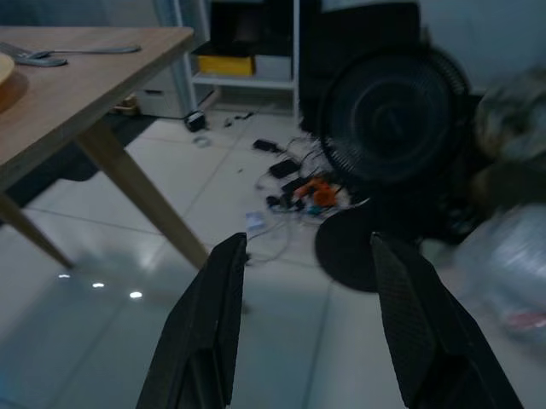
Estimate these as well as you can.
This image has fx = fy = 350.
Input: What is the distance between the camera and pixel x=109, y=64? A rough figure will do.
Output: Somewhere near 40 cm.
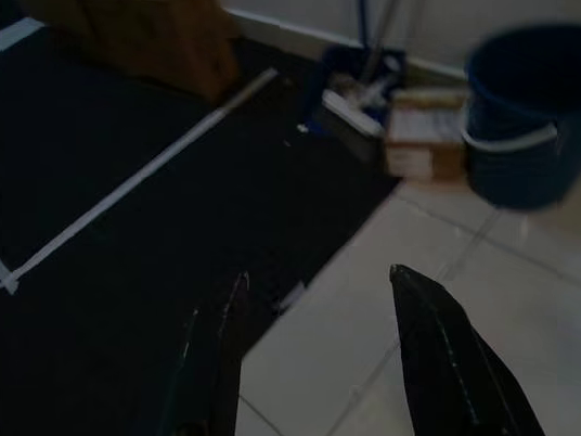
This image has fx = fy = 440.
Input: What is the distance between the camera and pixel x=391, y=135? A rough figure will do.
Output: Somewhere near 96 cm.
